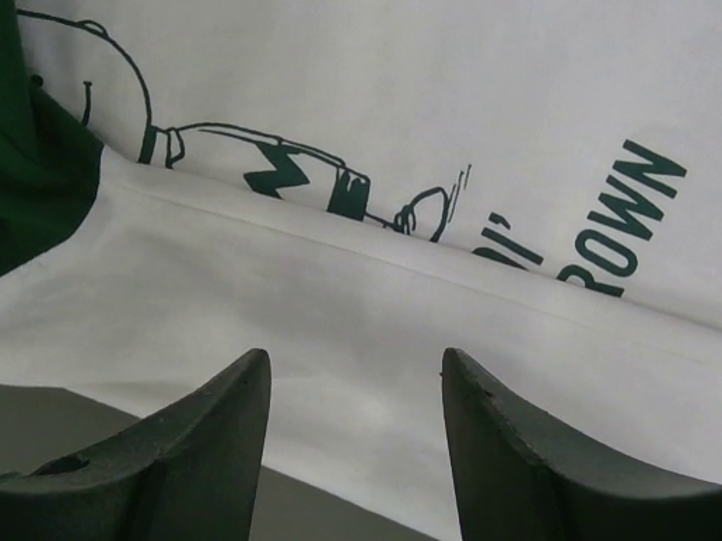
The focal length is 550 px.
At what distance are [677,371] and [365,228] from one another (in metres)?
0.148

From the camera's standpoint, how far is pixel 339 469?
0.226 m

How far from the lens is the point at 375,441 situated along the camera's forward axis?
22.6 cm

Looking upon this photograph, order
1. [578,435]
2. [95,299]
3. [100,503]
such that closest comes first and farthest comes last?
1. [100,503]
2. [578,435]
3. [95,299]

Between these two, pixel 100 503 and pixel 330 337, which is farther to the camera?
pixel 330 337

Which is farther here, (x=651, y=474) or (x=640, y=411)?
(x=640, y=411)

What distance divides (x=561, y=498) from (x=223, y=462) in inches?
2.31

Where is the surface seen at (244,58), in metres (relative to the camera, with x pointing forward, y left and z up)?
(0.226, 0.048, 0.087)

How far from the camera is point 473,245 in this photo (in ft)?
0.761

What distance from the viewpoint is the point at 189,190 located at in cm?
22.3

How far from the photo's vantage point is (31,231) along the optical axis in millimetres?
203

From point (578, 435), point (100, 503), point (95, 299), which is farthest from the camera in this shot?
point (95, 299)

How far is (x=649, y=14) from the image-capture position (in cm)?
23.3

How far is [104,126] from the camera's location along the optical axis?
22.4cm

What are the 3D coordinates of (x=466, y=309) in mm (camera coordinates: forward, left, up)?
(228, -44, -16)

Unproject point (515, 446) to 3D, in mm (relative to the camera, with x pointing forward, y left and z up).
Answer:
(83, -24, -27)

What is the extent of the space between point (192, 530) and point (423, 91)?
0.195 metres

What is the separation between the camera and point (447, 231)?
0.231m

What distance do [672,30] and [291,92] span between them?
16.5 cm

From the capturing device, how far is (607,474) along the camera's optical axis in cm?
6.9

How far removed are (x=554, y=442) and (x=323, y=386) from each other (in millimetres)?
149

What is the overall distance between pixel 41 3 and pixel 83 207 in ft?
0.283

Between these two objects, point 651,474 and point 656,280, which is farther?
point 656,280
